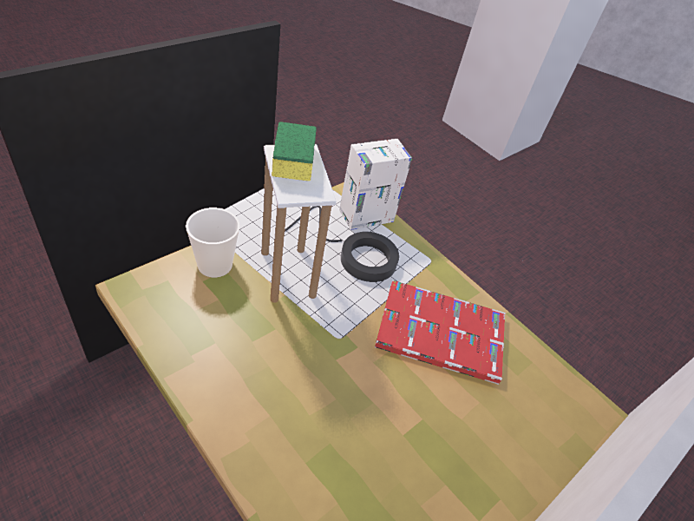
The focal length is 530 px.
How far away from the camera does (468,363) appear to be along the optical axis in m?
0.881

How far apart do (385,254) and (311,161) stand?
0.331 meters

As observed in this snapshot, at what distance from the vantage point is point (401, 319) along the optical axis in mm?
923

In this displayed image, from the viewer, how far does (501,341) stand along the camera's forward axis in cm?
92.3

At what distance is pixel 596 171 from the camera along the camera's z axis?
8.549ft

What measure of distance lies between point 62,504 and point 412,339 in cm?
97.7

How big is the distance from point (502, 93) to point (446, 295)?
1.697 m

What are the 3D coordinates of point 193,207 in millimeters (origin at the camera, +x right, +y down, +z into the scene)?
(-401, -140, 1393)

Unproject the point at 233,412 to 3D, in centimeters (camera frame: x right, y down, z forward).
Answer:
(-16.6, 22.2, 77.9)

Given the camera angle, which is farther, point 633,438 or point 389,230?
point 389,230

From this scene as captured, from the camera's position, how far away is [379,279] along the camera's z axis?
989mm

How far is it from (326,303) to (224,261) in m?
0.192

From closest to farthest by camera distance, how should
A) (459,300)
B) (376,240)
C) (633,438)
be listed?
(633,438) < (459,300) < (376,240)

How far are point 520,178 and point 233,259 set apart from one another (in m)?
1.839

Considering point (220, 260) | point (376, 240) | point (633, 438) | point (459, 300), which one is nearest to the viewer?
point (633, 438)

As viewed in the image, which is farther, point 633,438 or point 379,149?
point 379,149

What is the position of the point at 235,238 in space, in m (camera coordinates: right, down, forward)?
(-0.187, -0.037, 0.893)

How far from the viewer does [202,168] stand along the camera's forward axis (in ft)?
4.354

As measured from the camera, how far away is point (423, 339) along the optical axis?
2.958 feet

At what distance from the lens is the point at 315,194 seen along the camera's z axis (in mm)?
777

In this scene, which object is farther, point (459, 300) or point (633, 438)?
point (459, 300)

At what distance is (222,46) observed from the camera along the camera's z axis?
3.741ft

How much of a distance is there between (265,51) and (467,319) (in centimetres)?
76.1
